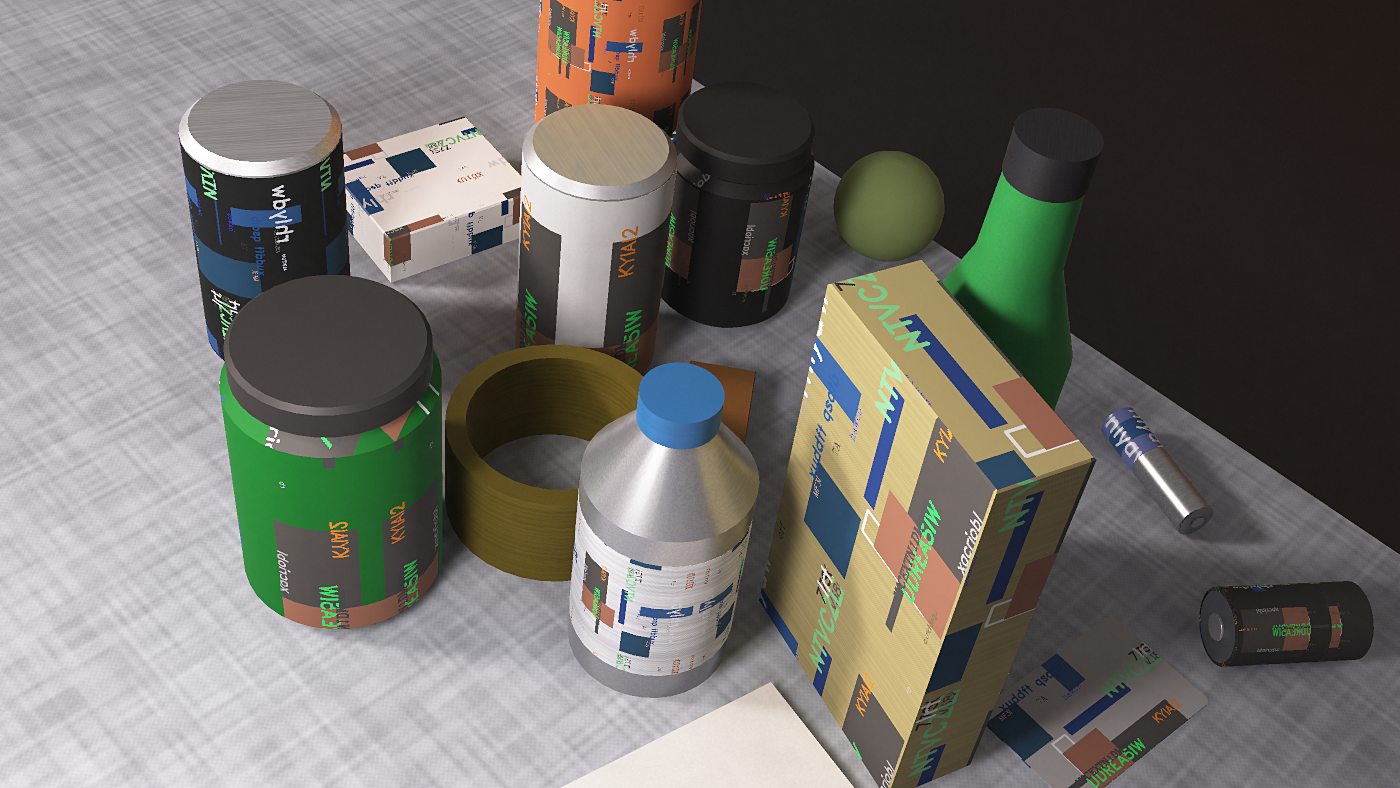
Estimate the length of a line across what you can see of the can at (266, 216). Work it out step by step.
Real span ≈ 6.4 cm
Edge pixels: (192, 227), (345, 205)
Span in the image = √((345 − 192)² + (227 − 205)²) = 155 px
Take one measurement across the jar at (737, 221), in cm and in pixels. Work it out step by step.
Real span ≈ 11.6 cm
Edge pixels: (731, 327), (747, 82)
Span in the image = √((747 − 731)² + (327 − 82)²) = 246 px
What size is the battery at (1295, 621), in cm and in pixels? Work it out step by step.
Real span ≈ 6.9 cm
Edge pixels: (1200, 627), (1372, 618)
Span in the image = √((1372 − 1200)² + (627 − 618)²) = 172 px
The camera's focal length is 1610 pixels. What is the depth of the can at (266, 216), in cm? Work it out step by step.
Depth = focal length × real span ÷ span in the image = 1610 × 6.4 ÷ 155 = 66.5 cm
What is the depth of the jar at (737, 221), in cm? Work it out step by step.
Depth = focal length × real span ÷ span in the image = 1610 × 11.6 ÷ 246 = 75.9 cm
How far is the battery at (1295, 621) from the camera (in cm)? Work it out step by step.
Depth = focal length × real span ÷ span in the image = 1610 × 6.9 ÷ 172 = 64.6 cm
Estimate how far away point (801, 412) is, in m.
0.595
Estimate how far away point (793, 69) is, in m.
2.093
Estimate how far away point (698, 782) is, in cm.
60.6
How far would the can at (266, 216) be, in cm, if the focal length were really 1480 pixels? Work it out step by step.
Depth = focal length × real span ÷ span in the image = 1480 × 6.4 ÷ 155 = 61.1 cm
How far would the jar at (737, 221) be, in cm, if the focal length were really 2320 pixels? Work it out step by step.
Depth = focal length × real span ÷ span in the image = 2320 × 11.6 ÷ 246 = 109.4 cm
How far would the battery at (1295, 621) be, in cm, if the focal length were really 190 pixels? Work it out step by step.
Depth = focal length × real span ÷ span in the image = 190 × 6.9 ÷ 172 = 7.6 cm
